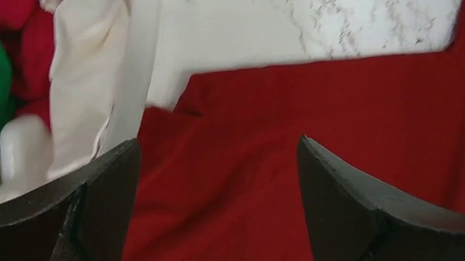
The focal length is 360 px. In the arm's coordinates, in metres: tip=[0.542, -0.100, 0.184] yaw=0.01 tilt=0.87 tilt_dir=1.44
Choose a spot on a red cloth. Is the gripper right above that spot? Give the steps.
Red cloth: at (217, 250)
Where the gripper would land: (187, 121)
Offset right in the image ≈ 0.026 m
Offset up in the image ≈ -0.118 m
Image right, in the arm's axes = (cos(yaw), sin(yaw)) = (cos(0.01), sin(0.01)) = (1.000, 0.010)
Image up, in the arm's axes = (-sin(yaw), cos(yaw)) = (-0.010, 1.000)
Move = offset right × image right + offset up × image up = 0.026 × (1.000, 0.010) + (-0.118) × (-0.010, 1.000) = (0.027, -0.118) m
Goal = tip + move = (0.542, -0.100) + (0.027, -0.118) = (0.569, -0.218) m
Length of the move = √(0.027² + (-0.118)²) = 0.121 m
Lined up (within 0.02 m)? 0.121 ≥ 0.02, so no
